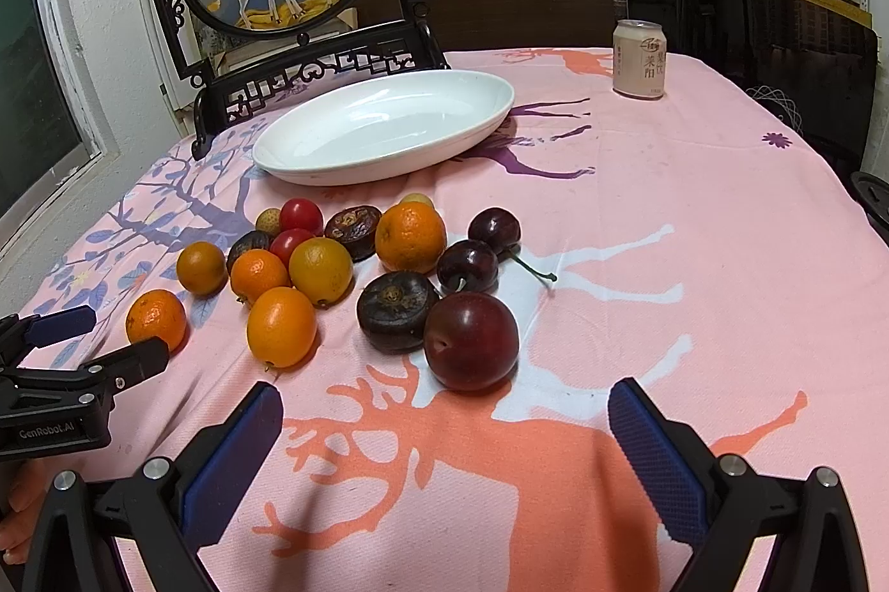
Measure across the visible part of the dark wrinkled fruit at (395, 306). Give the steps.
True span: about 4.1 cm
Edge pixels: (380, 350), (408, 271)
Span in pixels = sqrt((408 - 380)^2 + (350 - 271)^2) = 84 px
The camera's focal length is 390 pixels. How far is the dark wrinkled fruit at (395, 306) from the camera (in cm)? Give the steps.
Distance from the camera = focal length * true span / span in pixels = 390 * 4.1 / 84 = 19.0 cm
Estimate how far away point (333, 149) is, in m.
0.367
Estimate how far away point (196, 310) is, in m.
0.228
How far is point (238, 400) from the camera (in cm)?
17.1
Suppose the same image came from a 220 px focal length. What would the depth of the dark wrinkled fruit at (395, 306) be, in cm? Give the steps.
Distance from the camera = focal length * true span / span in pixels = 220 * 4.1 / 84 = 10.7 cm
